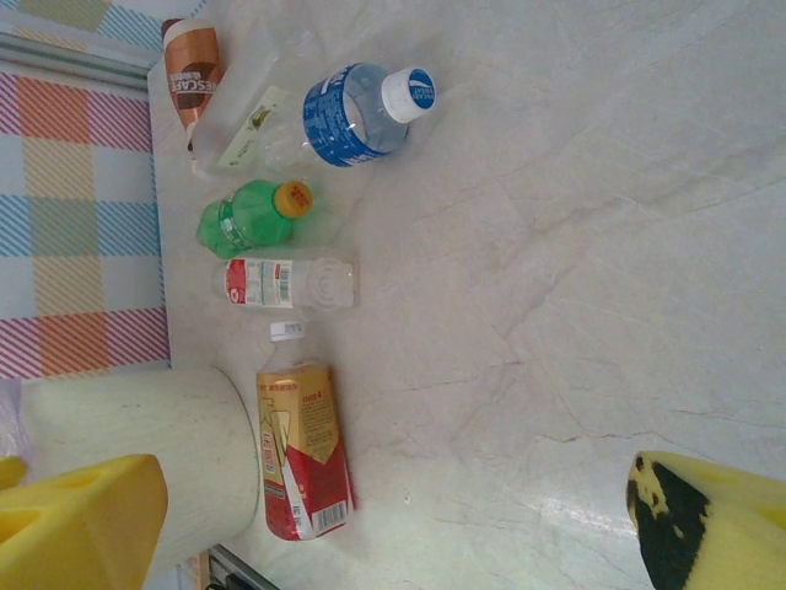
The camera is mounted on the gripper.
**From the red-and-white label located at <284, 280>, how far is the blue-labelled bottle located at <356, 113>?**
Going straight from the red-and-white label located at <284, 280> to the blue-labelled bottle located at <356, 113> covers 13.9 cm.

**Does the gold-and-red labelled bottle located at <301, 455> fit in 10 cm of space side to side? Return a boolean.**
True

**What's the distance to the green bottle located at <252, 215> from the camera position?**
Relative to the camera, the green bottle located at <252, 215> sits at a depth of 42.8 cm.

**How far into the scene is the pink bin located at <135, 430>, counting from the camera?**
From where the picture was taken, the pink bin located at <135, 430> is about 50.0 cm away.

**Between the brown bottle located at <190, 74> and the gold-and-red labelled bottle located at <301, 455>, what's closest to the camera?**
Of the two, the brown bottle located at <190, 74> and the gold-and-red labelled bottle located at <301, 455>, the one nearest the camera is the gold-and-red labelled bottle.

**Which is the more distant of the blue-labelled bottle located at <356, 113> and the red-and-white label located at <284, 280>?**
Between the blue-labelled bottle located at <356, 113> and the red-and-white label located at <284, 280>, the greater distance from the camera belongs to the red-and-white label.

